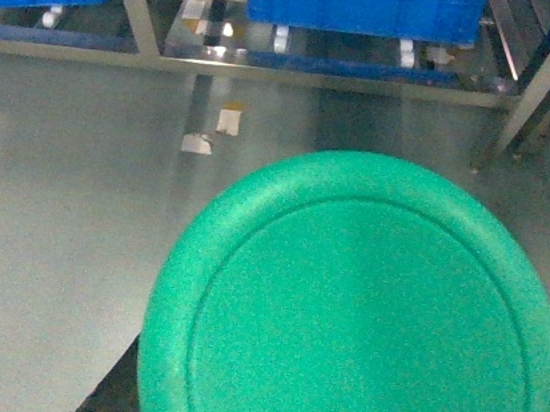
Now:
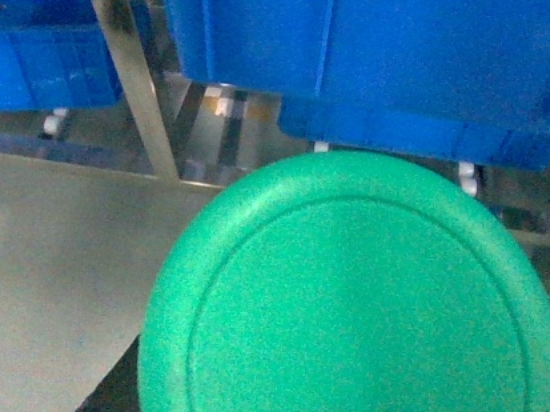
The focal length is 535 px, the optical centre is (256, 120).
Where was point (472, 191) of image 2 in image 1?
[410, 61]
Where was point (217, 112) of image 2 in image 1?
[197, 30]
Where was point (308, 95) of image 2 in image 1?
out of view
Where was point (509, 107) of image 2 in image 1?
out of view
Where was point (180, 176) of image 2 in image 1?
[160, 52]
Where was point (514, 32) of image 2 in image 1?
out of view
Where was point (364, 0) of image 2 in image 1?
out of view
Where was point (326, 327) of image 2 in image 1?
moved
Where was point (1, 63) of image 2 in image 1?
out of view
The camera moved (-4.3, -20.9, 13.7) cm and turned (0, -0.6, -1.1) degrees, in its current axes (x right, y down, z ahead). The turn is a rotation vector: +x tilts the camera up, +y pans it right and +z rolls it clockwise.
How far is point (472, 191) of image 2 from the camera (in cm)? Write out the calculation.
Same point in image 1: (410, 61)
Lens distortion: small
With the camera's turn undone = (410, 61) rotated by (0, 0.6, 1.1) degrees = (417, 64)
Shift in y = 64 − 191 = -127 px
Pixels from centre = 64 − 120 = -56 px
Depth = (focal length × move down − pixels from centre × move ahead) / shift = (535 × (-20.9) − (-56) × 13.7) / (-127) = (-11181.5 − (-767.2)) / (-127) = -10414.3 / (-127) = 82.0 cm
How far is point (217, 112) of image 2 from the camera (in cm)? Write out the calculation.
Same point in image 1: (197, 30)
Lens distortion: small
With the camera's turn undone = (197, 30) rotated by (0, 0.6, 1.1) degrees = (204, 29)
Shift in y = 29 − 112 = -83 px
Pixels from centre = 29 − 120 = -91 px
Depth = (focal length × move down − pixels from centre × move ahead) / shift = (535 × (-20.9) − (-91) × 13.7) / (-83) = (-11181.5 − (-1246.7)) / (-83) = -9934.8 / (-83) = 119.7 cm
